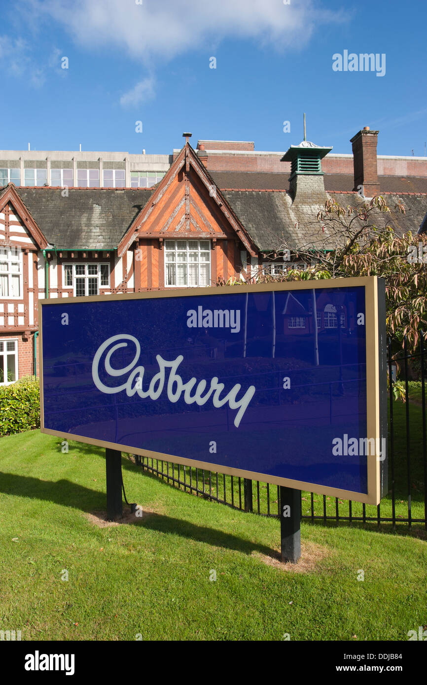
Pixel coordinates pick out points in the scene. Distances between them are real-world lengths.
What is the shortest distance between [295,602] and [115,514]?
10.0 feet

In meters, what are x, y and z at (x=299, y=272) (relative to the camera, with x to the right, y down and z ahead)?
(1.80, -1.48, 9.60)

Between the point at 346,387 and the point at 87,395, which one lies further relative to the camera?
the point at 87,395

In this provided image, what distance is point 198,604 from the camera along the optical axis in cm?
429

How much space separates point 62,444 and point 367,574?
9.44m

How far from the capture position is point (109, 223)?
21531 mm

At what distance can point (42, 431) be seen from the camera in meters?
6.70

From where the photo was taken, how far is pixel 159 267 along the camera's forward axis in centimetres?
2047

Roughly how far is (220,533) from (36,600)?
91.2 inches

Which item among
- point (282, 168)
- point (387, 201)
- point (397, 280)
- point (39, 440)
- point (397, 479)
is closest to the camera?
point (397, 280)

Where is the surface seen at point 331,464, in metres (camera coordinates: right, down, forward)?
(1.10, 1.13, 4.23)

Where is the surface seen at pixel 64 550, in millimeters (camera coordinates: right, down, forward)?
(-1791, 2509, 5492)

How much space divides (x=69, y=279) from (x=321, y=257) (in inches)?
556

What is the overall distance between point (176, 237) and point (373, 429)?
685 inches

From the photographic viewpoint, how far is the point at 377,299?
13.2ft

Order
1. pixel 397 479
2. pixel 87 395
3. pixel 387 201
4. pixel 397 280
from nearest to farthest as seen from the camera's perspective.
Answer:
pixel 87 395 → pixel 397 280 → pixel 397 479 → pixel 387 201

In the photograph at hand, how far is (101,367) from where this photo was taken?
602 cm

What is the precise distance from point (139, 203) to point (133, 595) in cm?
2096

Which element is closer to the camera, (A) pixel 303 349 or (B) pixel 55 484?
(A) pixel 303 349

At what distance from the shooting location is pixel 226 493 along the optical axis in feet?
30.3

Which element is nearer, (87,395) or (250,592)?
(250,592)

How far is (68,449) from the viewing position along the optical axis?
37.8ft
